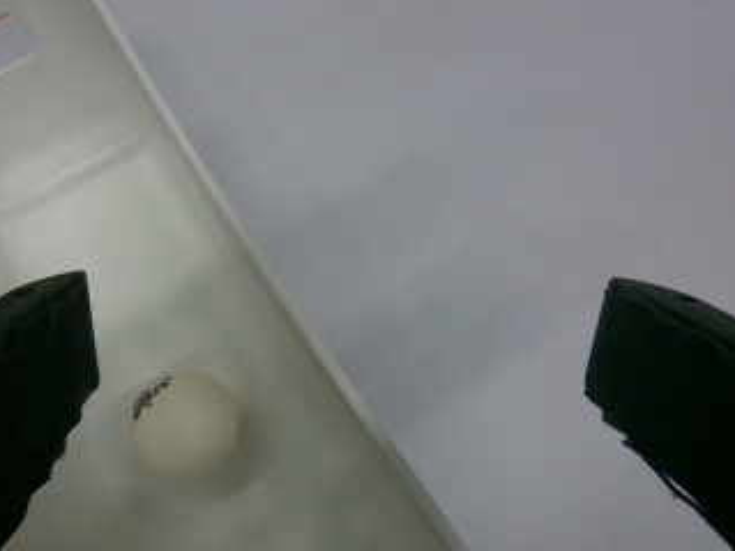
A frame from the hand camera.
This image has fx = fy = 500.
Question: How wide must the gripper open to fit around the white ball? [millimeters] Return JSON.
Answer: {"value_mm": 39}

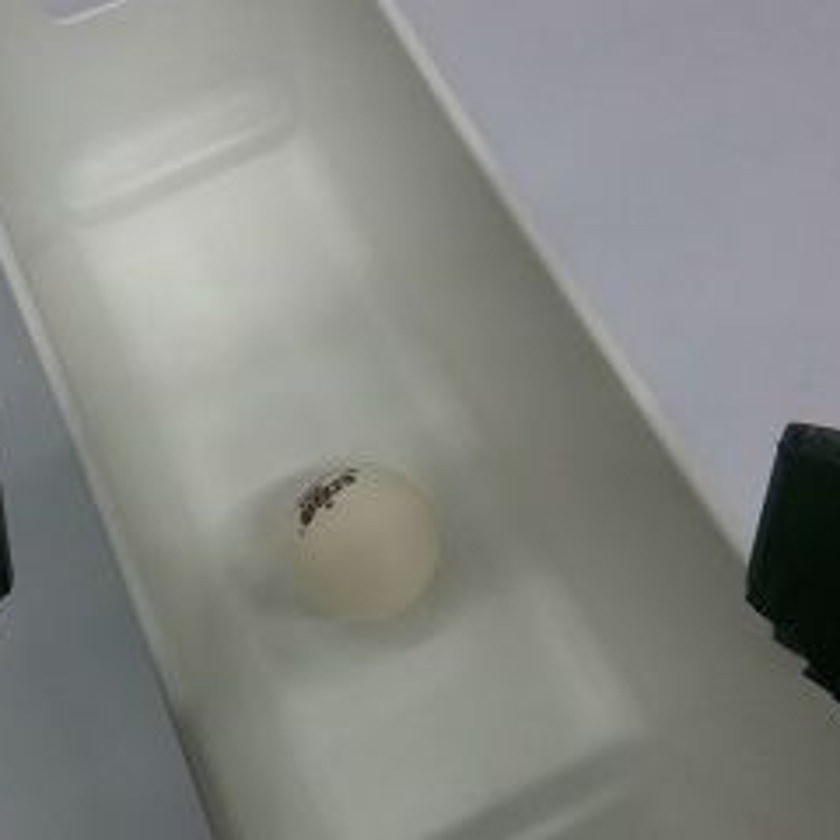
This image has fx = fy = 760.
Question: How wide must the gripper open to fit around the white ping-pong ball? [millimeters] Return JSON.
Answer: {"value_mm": 37}

